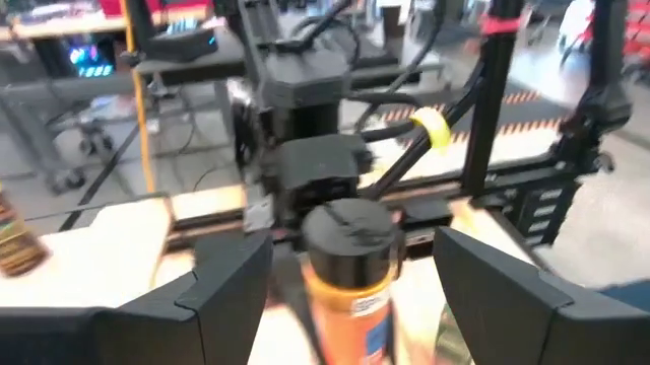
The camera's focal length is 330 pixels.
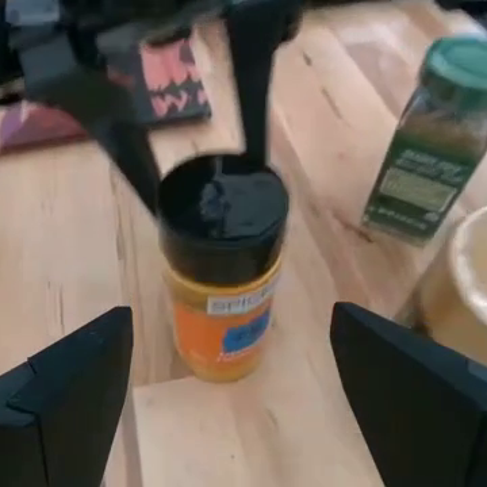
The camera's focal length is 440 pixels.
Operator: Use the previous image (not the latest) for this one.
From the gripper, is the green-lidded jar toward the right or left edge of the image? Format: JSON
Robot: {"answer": "left"}
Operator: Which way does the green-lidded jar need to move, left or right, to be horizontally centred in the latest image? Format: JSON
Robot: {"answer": "left"}
